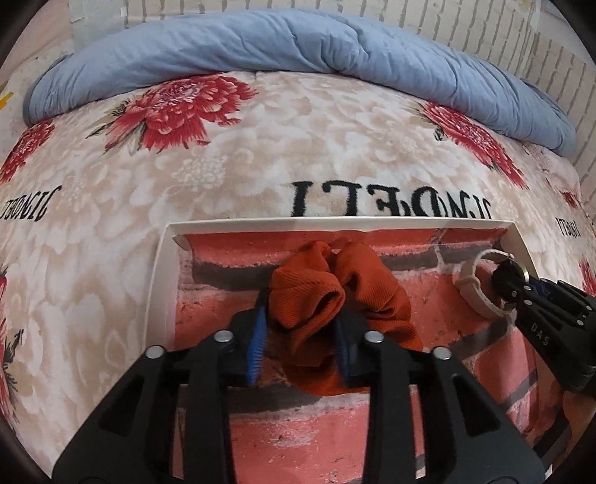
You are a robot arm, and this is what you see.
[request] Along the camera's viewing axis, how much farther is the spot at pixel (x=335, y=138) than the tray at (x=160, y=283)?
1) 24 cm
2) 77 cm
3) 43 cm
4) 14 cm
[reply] 4) 14 cm
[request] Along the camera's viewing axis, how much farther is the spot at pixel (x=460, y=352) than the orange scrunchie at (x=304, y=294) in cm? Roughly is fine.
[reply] 3 cm.
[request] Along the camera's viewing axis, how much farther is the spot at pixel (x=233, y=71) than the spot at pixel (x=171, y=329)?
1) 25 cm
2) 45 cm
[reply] 1) 25 cm
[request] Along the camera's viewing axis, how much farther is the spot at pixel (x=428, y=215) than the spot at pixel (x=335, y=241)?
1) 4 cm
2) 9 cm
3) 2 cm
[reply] 1) 4 cm
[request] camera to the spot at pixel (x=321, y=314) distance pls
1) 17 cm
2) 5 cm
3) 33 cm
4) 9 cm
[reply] 4) 9 cm
